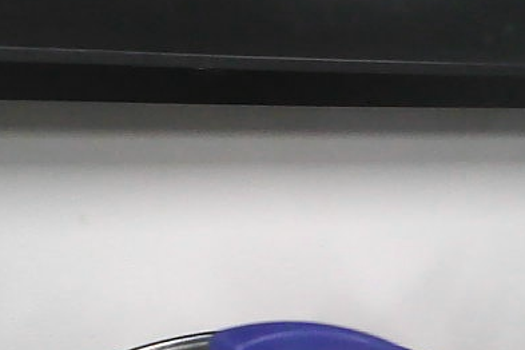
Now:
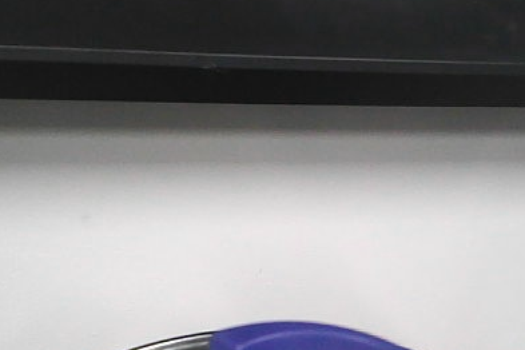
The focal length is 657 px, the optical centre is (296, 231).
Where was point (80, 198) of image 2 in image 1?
[79, 199]
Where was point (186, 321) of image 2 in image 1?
[185, 321]
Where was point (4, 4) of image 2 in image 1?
[3, 6]
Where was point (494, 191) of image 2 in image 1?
[492, 192]
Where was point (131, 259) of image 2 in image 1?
[130, 260]
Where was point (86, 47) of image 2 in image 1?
[84, 49]
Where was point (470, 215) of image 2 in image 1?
[468, 216]
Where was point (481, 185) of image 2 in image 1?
[479, 185]
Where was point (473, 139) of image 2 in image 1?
[470, 140]
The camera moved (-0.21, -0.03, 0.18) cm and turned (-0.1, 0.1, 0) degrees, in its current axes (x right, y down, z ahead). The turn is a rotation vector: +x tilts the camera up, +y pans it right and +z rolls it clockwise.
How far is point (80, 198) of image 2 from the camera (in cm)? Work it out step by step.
Match in image 1: (79, 199)
Lens distortion: small
Corrected for the turn = (79, 199) rotated by (0.1, -0.1, 0) degrees = (78, 198)
Shift in x = 78 - 80 = -2 px, too small to triangulate
Estimated depth: about 36.3 cm
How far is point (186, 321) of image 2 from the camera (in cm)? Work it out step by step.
Match in image 1: (185, 321)
Lens distortion: small
Corrected for the turn = (185, 321) rotated by (0.1, -0.1, 0) degrees = (184, 320)
Shift in x = 184 - 186 = -2 px, too small to triangulate
Estimated depth: about 40.2 cm
